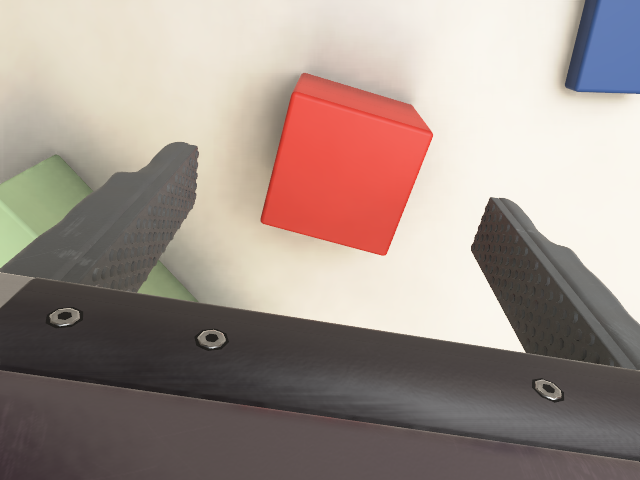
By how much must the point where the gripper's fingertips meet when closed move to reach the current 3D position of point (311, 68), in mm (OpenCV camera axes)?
(-12, -71, 55)

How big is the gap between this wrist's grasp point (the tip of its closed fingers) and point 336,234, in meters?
0.032

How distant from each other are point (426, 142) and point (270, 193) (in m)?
0.069

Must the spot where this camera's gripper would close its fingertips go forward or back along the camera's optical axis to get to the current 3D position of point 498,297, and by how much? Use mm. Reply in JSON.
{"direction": "back", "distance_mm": 25}

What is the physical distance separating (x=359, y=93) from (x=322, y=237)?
0.073 metres

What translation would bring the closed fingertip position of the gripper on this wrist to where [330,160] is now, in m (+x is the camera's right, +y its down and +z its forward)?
(-0.004, -0.018, 0.014)

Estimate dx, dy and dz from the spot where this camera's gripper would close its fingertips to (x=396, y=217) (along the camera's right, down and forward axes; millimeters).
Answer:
(26, 6, 25)

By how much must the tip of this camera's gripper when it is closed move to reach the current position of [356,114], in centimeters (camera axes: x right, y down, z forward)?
(0.7, -3.5, 0.6)

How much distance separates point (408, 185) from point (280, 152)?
0.183 ft

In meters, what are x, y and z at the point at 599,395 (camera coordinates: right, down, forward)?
(0.042, 0.024, 0.073)

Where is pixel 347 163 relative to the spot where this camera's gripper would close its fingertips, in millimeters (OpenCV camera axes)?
(4, -16, 15)

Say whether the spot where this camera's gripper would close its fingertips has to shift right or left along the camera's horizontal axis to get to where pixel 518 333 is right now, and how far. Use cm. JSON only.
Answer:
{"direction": "right", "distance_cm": 5.2}

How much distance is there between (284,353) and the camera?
0.069 meters

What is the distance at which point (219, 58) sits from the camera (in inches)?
9.42

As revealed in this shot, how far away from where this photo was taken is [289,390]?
6.3cm

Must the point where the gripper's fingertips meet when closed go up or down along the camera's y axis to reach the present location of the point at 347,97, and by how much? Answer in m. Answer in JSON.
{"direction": "up", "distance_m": 0.047}

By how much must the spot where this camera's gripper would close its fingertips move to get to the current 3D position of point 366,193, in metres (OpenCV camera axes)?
(0.012, -0.004, 0.020)

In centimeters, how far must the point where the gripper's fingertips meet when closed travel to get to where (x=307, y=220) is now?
3.1

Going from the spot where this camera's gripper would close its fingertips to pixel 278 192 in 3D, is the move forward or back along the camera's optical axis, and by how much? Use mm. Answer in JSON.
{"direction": "forward", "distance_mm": 21}

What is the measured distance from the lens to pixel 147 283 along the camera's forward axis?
0.885 ft
